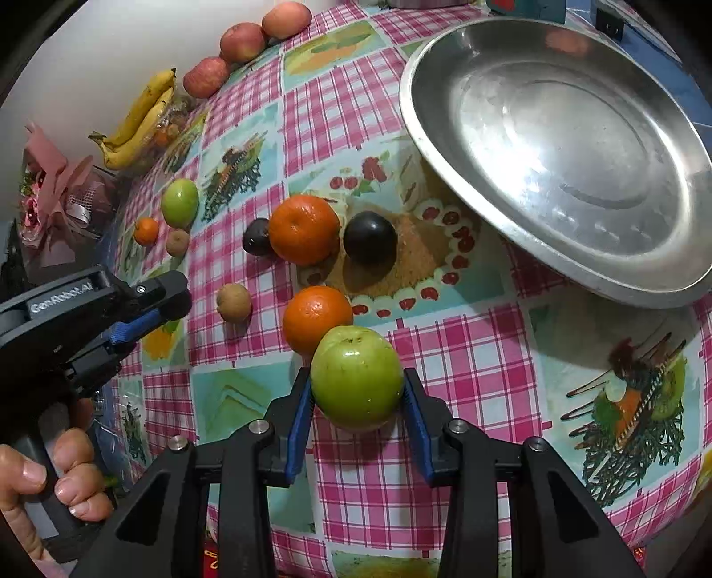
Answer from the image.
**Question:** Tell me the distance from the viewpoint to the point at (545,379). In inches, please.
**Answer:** 3.9 inches

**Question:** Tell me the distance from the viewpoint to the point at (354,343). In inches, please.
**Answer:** 3.8 inches

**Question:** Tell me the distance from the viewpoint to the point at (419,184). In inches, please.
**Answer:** 5.6 inches

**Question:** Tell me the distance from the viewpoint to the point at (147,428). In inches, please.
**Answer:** 9.1 inches

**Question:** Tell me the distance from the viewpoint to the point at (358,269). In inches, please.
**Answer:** 5.9 inches

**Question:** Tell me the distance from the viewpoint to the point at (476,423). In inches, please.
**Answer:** 4.3 inches

